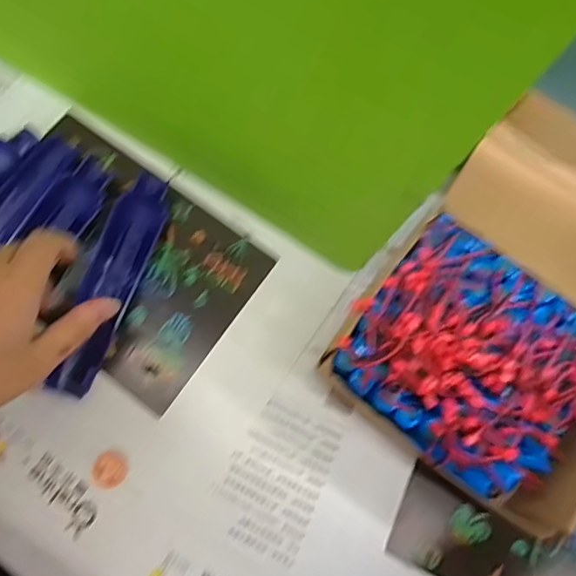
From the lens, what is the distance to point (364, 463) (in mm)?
373

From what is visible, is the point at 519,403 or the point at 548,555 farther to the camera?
the point at 548,555

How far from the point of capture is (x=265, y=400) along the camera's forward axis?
0.37 meters

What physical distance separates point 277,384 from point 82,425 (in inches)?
5.34

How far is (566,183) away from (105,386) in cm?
39.2

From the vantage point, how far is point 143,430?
0.35 meters

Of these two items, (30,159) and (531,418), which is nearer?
(531,418)

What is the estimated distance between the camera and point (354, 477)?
0.37 m

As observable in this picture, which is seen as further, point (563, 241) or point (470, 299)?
point (563, 241)

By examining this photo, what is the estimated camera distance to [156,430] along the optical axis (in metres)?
0.35

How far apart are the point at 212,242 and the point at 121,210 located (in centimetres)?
7.2

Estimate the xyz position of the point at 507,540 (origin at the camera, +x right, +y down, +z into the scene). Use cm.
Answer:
(14.4, 16.7, 37.9)

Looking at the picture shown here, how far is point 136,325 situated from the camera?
0.37m

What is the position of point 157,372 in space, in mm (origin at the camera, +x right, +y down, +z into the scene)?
(-93, 59, 362)

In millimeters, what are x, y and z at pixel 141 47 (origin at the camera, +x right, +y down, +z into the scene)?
(-153, -251, 505)

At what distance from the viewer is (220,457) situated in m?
0.36

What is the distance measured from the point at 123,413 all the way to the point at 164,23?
1.284 feet

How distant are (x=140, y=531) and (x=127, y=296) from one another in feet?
0.50

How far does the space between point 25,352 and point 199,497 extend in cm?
15.6

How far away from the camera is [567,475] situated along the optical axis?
35.3 centimetres

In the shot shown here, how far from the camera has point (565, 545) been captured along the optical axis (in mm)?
387
